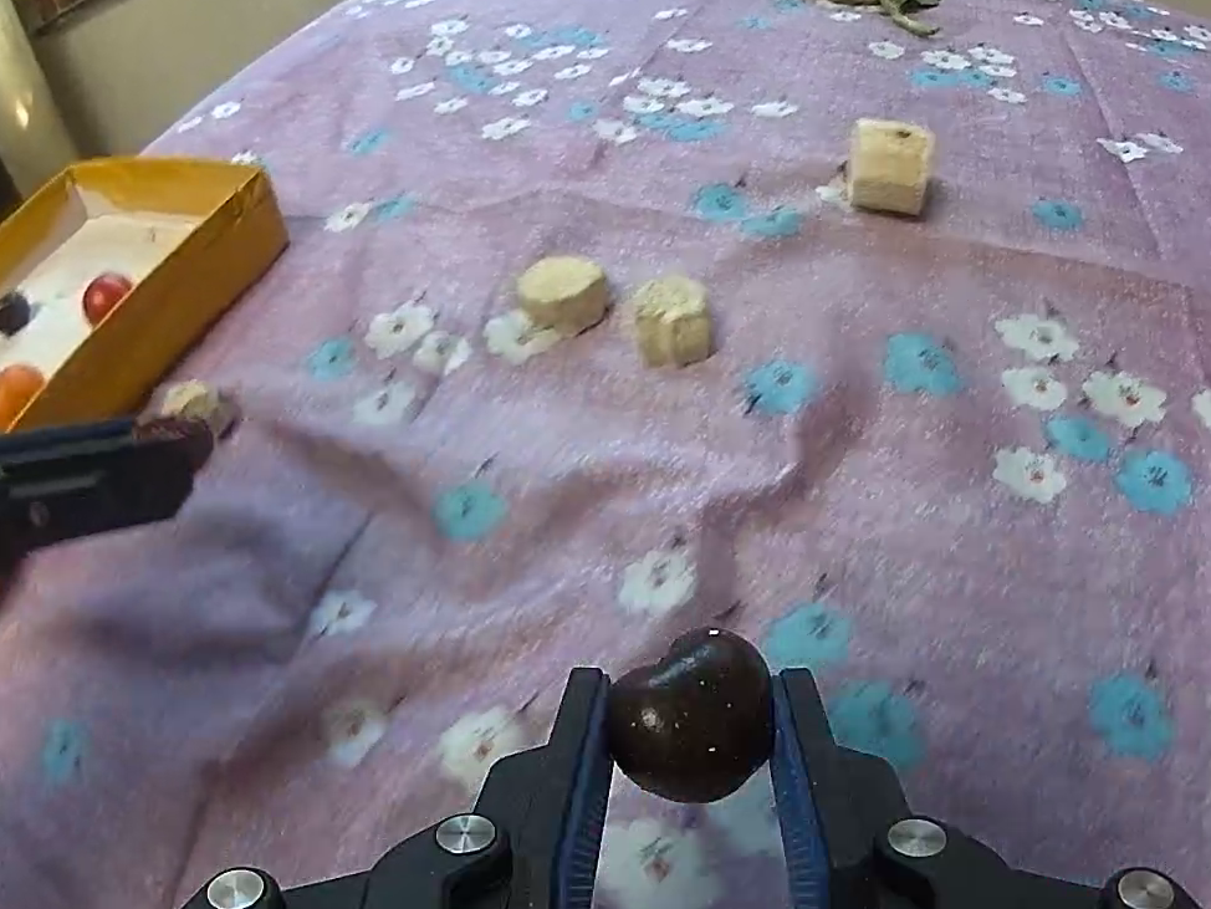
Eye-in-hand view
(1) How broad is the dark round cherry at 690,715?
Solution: 2.8 cm.
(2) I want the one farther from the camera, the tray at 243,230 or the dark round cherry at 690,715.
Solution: The tray.
